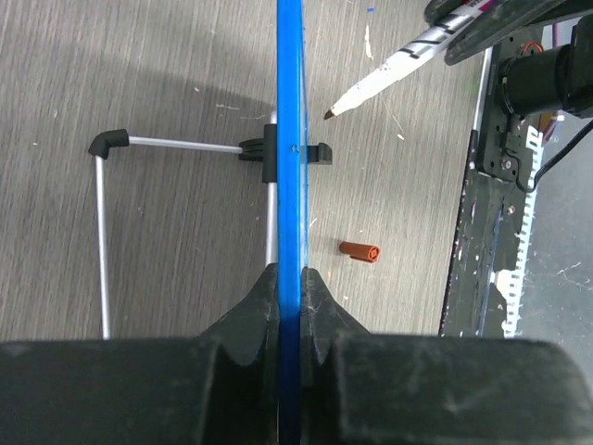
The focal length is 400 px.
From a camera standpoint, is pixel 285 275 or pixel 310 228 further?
pixel 310 228

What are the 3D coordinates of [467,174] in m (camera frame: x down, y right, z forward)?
(-0.051, 0.183, 0.427)

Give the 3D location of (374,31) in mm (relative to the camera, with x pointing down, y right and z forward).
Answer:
(-171, 70, 357)

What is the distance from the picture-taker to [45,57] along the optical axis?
23.8 centimetres

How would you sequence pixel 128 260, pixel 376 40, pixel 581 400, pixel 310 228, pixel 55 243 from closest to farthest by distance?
pixel 581 400, pixel 55 243, pixel 128 260, pixel 310 228, pixel 376 40

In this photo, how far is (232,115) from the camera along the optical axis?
29.6 cm

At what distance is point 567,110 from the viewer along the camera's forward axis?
0.39 metres

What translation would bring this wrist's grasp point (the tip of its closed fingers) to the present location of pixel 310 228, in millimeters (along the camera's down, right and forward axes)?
(-14, 15, 186)

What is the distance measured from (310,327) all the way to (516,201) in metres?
0.46

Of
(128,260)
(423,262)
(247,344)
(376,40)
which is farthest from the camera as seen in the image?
(423,262)

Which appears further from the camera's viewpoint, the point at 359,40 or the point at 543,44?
the point at 543,44

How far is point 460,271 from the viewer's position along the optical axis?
0.43 meters

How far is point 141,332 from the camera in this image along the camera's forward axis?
0.27 metres

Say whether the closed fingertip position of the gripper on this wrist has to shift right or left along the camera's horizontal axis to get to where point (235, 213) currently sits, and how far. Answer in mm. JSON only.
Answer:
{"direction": "left", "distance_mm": 43}

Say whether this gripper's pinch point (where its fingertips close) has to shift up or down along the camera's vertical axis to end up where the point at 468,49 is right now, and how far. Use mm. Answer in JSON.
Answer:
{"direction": "up", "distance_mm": 82}

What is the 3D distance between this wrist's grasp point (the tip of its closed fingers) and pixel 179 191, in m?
0.16

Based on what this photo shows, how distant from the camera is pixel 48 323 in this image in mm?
246

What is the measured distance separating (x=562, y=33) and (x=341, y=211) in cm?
38.0

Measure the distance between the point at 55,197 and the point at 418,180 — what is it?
0.31 meters

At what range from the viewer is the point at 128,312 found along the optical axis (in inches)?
10.56

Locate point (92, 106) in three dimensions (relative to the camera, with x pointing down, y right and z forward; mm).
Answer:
(-73, -129, 251)

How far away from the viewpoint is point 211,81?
288mm

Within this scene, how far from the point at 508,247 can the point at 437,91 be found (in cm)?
20.2

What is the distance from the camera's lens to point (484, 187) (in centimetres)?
44.0

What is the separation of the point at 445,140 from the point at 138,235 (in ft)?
1.01

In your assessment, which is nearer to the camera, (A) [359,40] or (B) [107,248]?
(B) [107,248]

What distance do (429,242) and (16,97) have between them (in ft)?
1.17
